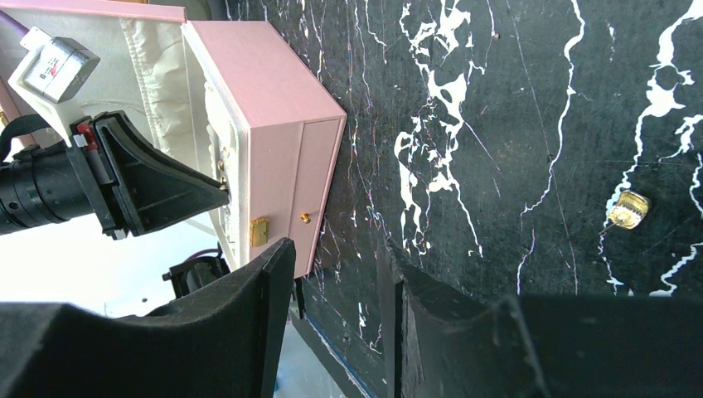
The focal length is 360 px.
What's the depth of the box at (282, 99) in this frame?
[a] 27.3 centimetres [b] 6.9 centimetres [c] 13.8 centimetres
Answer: [a]
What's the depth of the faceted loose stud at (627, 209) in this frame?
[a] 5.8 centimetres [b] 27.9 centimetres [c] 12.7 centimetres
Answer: [c]
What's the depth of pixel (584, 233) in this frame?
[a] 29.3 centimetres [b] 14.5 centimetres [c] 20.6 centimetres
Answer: [b]
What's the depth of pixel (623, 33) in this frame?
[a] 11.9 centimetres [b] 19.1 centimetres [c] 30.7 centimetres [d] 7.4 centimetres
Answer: [a]
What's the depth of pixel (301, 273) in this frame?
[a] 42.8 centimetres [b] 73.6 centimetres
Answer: [a]
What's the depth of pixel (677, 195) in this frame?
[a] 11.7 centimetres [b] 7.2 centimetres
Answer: [a]
